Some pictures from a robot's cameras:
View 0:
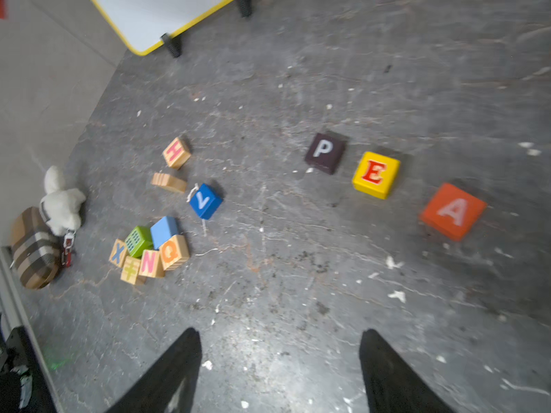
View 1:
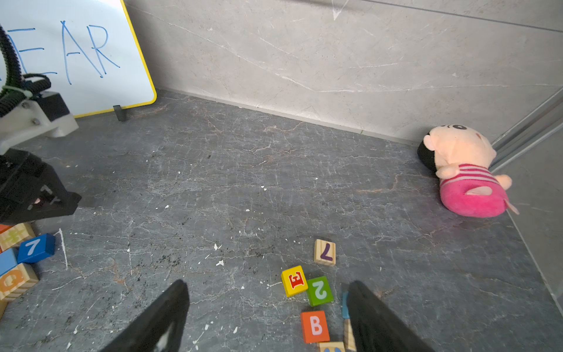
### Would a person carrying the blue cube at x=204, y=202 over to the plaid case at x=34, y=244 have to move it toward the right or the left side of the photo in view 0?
left

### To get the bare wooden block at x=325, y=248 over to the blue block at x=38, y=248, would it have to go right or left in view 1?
left

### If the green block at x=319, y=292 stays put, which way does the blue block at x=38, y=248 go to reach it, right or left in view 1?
right

